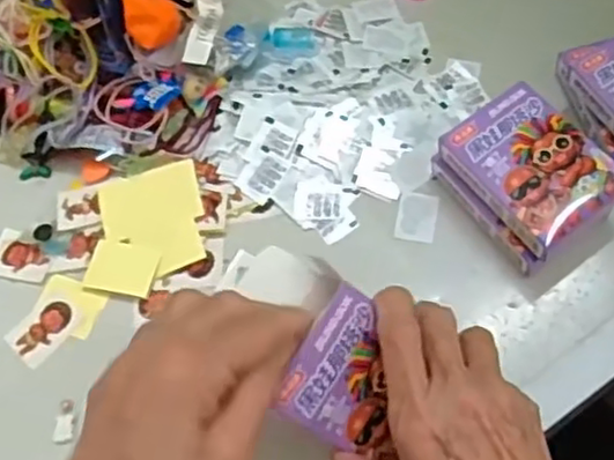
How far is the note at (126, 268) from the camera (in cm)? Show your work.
Endpoints: (88, 263), (155, 276)
Actual size: about 4.0 cm
Size in pixels = sqrt((155 - 88)^2 + (276 - 263)^2) = 68 px
Focal length: about 740 px
Distance = focal length * actual size / size in pixels = 740 * 4.0 / 68 = 43.5 cm
